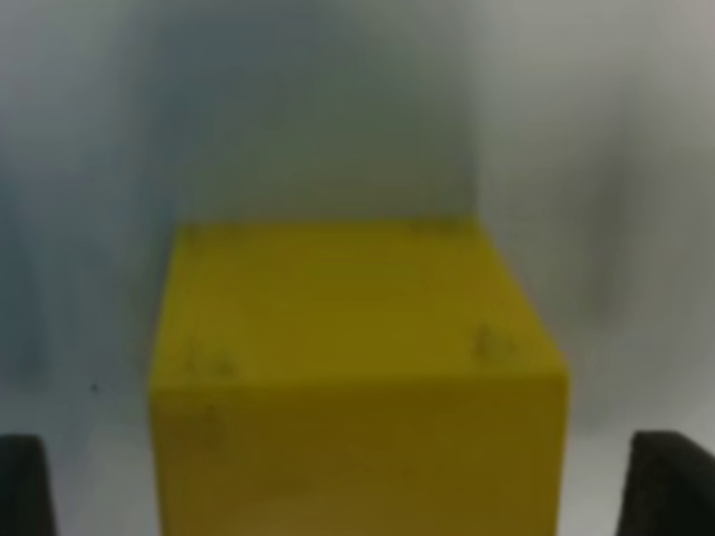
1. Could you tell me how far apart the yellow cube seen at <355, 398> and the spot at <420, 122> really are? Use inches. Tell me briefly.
Around 1.7 inches.
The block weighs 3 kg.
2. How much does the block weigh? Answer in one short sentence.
The block weighs 3 kg.
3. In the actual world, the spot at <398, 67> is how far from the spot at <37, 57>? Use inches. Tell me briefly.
Around 1.8 inches, point to point.
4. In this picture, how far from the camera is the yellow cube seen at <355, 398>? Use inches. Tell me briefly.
Approximately 4.0 inches.
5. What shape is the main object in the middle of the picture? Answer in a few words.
A box-like block
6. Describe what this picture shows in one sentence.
A blurry close-up of a yellow block with a few dark smudges on a pale grey surface, with dark gripper tips at the lower left and right corners.
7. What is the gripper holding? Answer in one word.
Nothing
